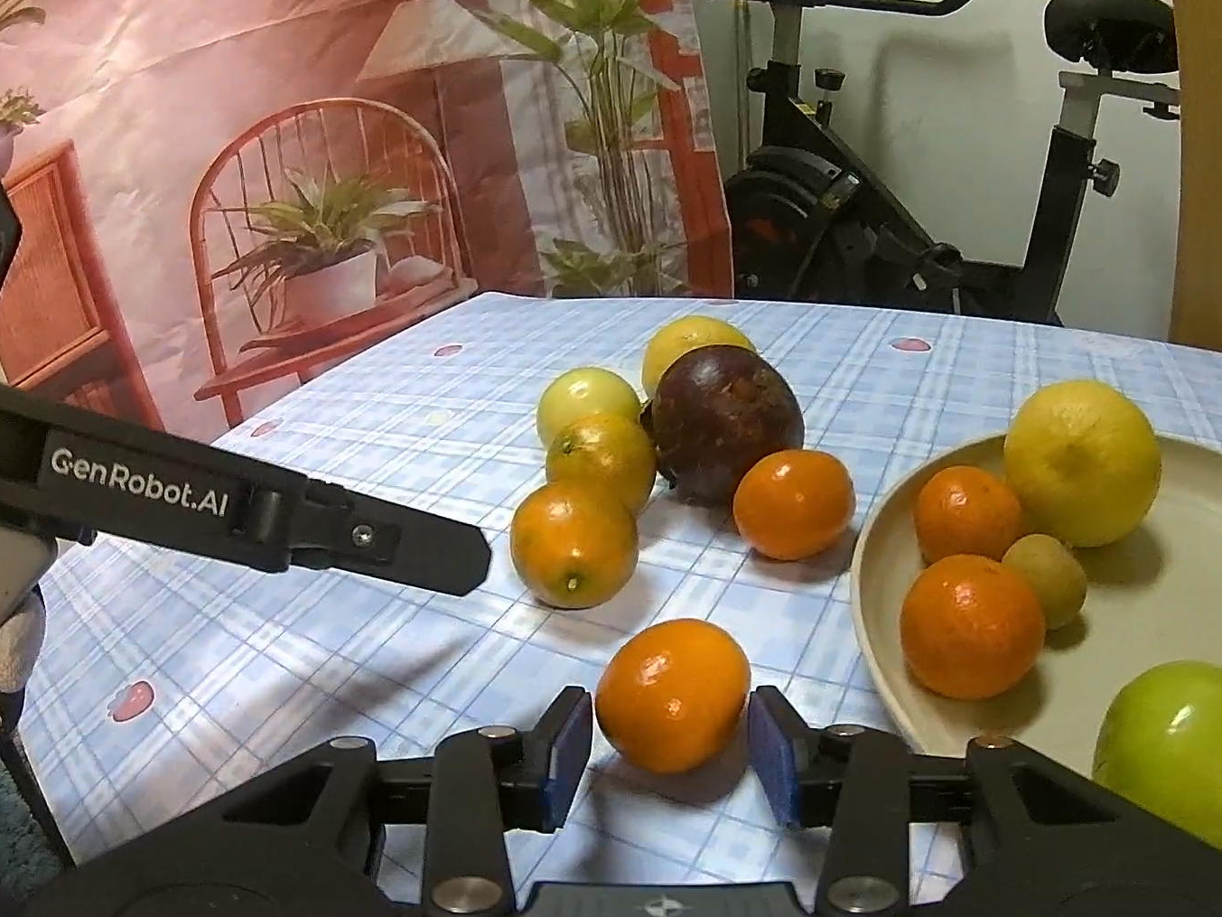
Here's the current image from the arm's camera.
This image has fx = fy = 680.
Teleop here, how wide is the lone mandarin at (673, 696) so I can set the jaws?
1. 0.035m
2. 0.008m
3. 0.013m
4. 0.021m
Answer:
1. 0.035m
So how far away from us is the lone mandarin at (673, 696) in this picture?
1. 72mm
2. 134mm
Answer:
2. 134mm
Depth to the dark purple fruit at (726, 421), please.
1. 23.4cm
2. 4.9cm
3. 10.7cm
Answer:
1. 23.4cm
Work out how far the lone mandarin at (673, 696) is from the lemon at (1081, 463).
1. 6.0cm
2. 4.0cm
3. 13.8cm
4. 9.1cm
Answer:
3. 13.8cm
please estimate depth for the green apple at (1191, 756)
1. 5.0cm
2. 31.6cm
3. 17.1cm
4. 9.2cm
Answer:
4. 9.2cm
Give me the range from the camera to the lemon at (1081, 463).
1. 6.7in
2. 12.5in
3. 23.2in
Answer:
1. 6.7in
